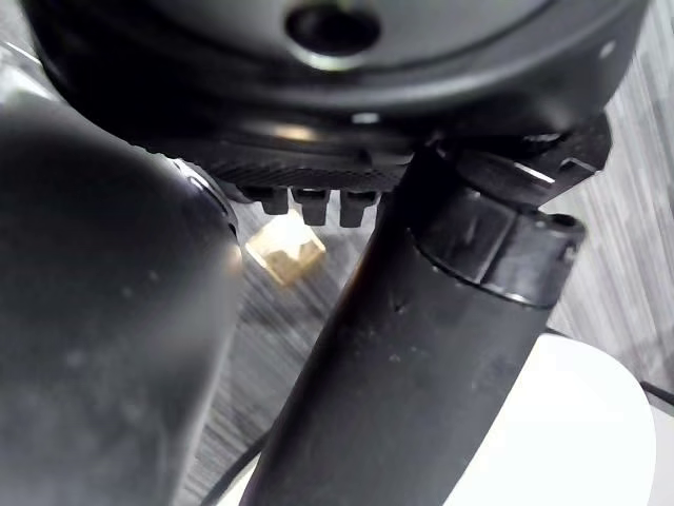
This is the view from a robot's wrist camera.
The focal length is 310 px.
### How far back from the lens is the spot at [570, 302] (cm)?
~94.8 centimeters.

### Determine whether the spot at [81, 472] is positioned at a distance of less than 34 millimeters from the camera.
No.

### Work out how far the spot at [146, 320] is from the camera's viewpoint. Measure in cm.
~10.4 centimeters.

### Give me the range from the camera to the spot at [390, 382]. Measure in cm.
~5.8 centimeters.

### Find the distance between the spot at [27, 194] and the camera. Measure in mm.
~94 millimeters.

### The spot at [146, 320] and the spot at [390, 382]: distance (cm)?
~8.7 centimeters.

